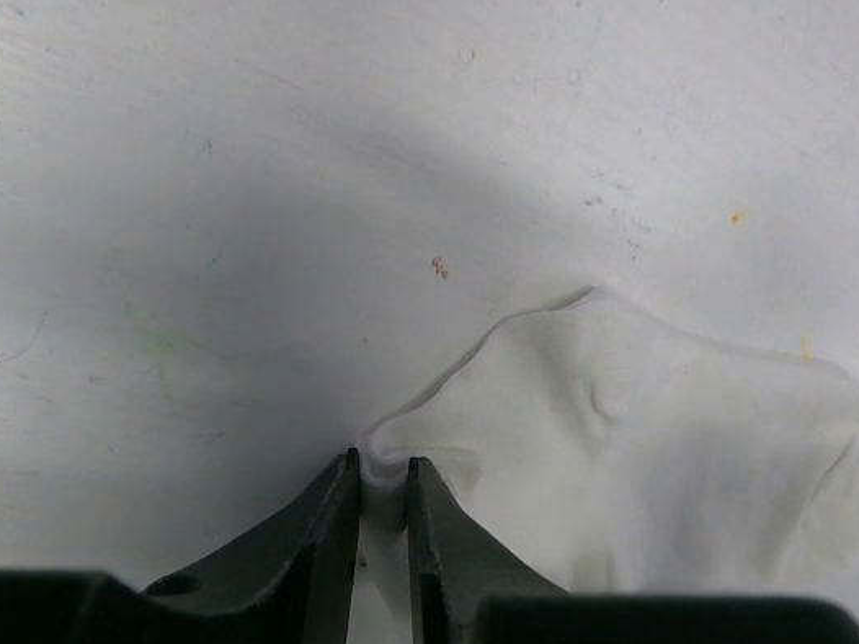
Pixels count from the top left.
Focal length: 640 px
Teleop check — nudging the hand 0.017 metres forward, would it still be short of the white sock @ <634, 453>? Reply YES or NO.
YES.
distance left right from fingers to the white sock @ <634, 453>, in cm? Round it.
Maybe 7 centimetres right.
